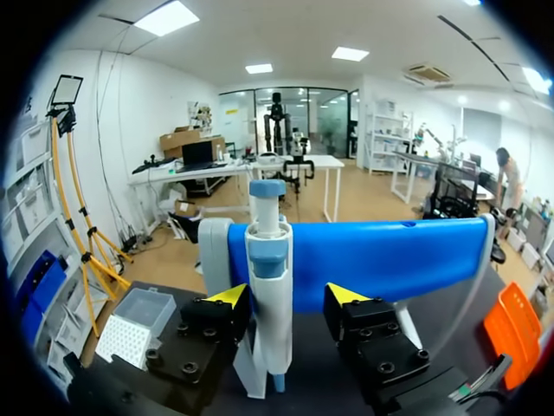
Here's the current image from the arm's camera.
The range from the camera to the spot at x=231, y=62 is two hundred seventy-eight centimetres.
The picture puts the spot at x=283, y=121 at a depth of two hundred sixty-nine centimetres.
The z-distance from the camera to the spot at x=160, y=300 is thirty centimetres.
Relative to the camera, the spot at x=350, y=212 sits at a depth of two hundred thirty-one centimetres.
The spot at x=234, y=319 is at a depth of eight centimetres.
The camera sees the spot at x=307, y=303 at a depth of thirteen centimetres.
The distance between the camera and the spot at x=260, y=315 comes out to nine centimetres.
